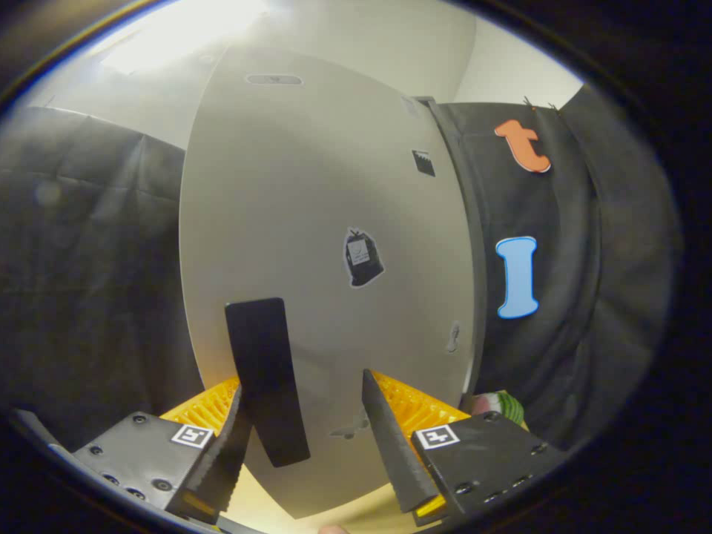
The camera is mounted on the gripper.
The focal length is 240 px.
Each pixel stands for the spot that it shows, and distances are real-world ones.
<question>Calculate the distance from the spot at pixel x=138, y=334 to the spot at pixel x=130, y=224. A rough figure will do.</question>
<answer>Just about 43cm.</answer>
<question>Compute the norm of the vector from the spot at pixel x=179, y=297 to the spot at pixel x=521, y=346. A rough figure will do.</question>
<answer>Estimated: 127cm.</answer>
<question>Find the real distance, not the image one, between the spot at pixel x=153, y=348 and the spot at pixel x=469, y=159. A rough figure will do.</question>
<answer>They're about 135cm apart.</answer>
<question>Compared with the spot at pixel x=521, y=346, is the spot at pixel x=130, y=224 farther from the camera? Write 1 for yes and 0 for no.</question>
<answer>0</answer>
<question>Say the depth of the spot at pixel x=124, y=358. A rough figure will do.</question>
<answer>44cm or so.</answer>
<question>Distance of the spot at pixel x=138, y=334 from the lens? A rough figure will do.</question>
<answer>About 52cm from the camera.</answer>
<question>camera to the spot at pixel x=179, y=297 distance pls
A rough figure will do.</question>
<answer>73cm.</answer>
